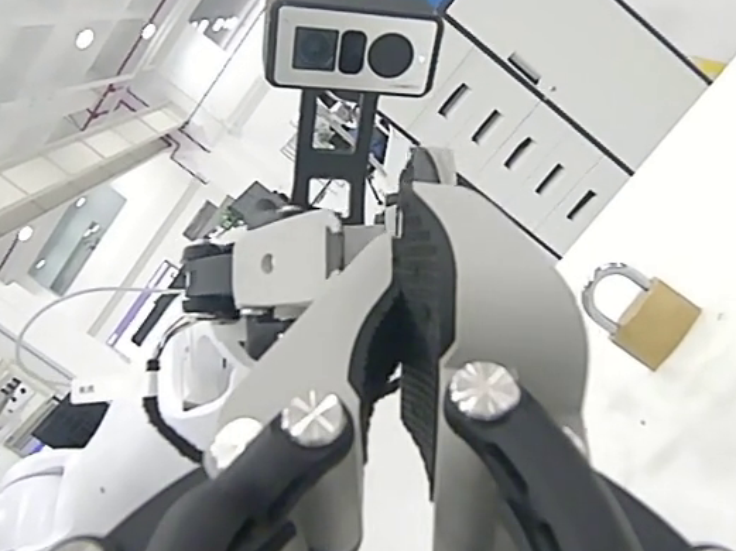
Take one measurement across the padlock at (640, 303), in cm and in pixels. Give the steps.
Real span ≈ 3.9 cm
Opposite edges: (613, 341), (656, 281)
Span in the image = √((656 − 613)² + (341 − 281)²) = 74 px
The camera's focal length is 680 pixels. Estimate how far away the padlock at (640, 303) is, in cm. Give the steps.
Distance from the camera = focal length × real span / span in the image = 680 × 3.9 / 74 = 35.8 cm
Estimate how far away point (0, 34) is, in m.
4.119
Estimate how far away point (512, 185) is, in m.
1.692
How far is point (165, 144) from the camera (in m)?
5.432
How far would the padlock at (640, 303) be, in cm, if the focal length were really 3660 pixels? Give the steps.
Distance from the camera = focal length × real span / span in the image = 3660 × 3.9 / 74 = 192.9 cm
